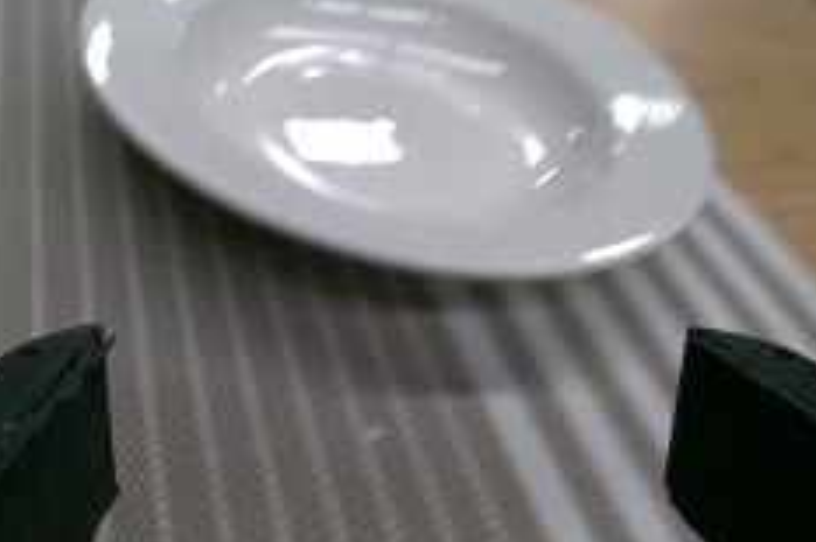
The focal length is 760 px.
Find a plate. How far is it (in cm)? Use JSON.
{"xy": [383, 92], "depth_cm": 30.0}
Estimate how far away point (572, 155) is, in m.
0.27
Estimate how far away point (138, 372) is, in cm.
19.1
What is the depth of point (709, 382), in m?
0.08
